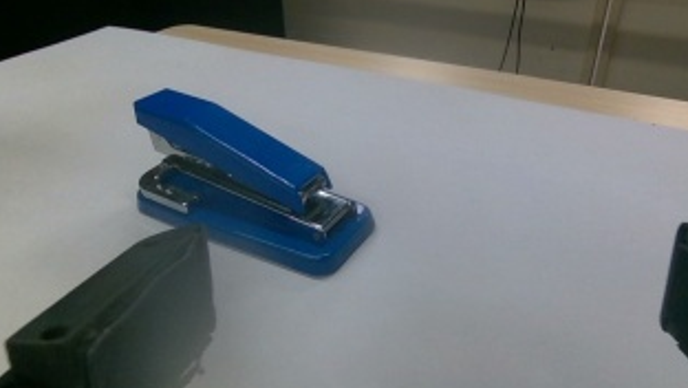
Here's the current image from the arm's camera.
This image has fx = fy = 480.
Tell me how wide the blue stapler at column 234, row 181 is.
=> 5.8 centimeters
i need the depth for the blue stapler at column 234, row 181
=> 24.1 centimeters
